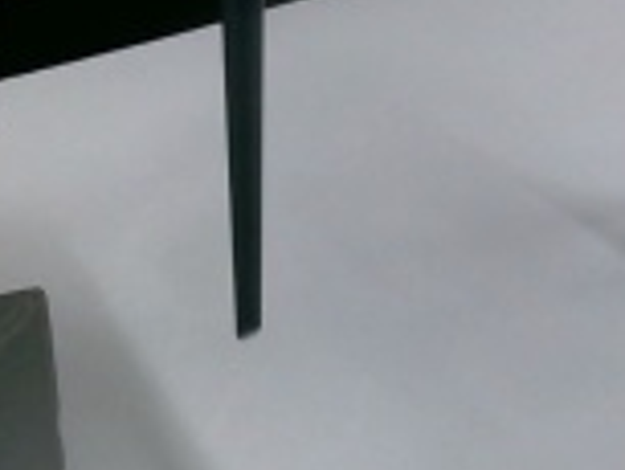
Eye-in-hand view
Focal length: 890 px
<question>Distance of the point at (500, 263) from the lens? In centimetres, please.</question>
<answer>31 centimetres</answer>
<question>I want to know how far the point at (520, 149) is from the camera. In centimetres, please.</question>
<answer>37 centimetres</answer>
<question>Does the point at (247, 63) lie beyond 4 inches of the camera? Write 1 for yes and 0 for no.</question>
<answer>1</answer>
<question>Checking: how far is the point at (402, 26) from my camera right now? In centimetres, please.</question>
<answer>51 centimetres</answer>
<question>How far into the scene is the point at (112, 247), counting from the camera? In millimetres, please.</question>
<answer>356 millimetres</answer>
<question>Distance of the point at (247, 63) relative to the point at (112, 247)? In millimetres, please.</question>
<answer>210 millimetres</answer>
